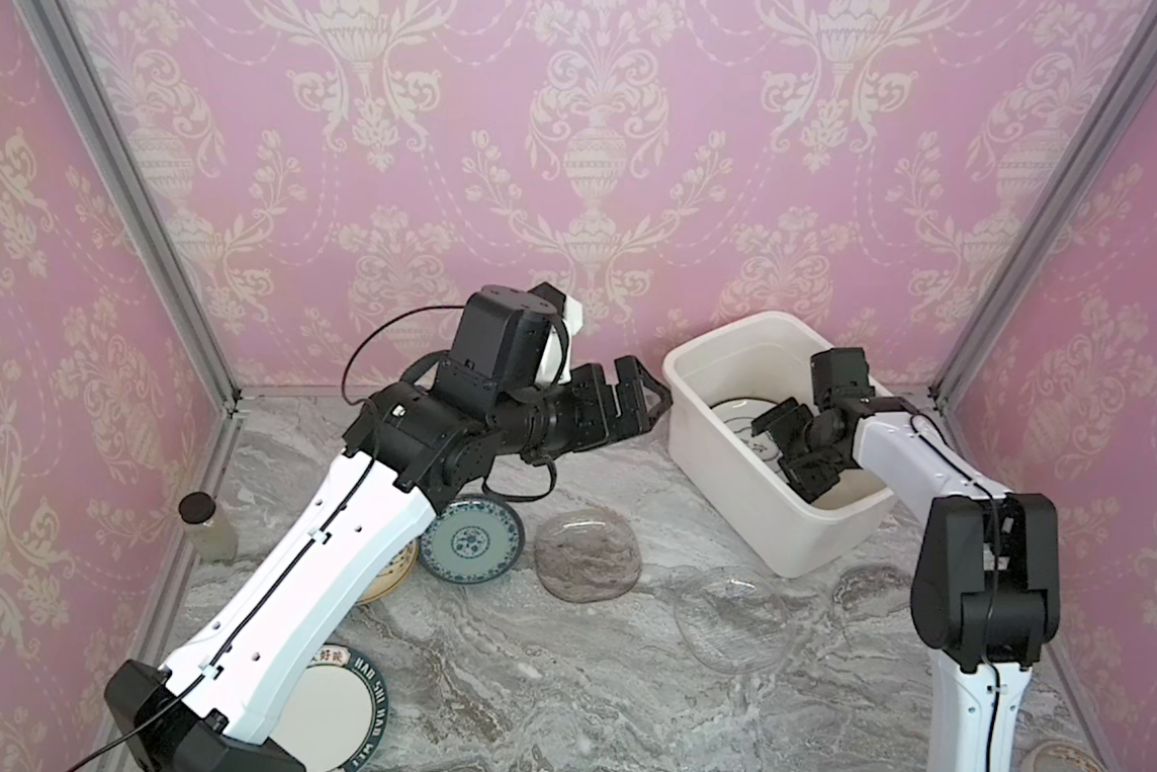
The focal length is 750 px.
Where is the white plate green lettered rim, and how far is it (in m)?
(339, 689), 0.910 m
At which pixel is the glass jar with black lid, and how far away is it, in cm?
(213, 540), 98.3 cm
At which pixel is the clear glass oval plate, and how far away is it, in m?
(594, 555), 1.045 m
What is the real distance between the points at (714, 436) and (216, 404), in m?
0.83
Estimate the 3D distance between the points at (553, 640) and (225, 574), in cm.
45.9
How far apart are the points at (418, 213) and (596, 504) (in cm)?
47.6
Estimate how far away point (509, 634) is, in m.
0.96
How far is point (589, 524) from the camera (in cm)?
107.5
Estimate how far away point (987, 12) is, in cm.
82.6
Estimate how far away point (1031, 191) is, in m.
0.99
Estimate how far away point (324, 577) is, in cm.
45.5
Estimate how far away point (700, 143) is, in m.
0.95
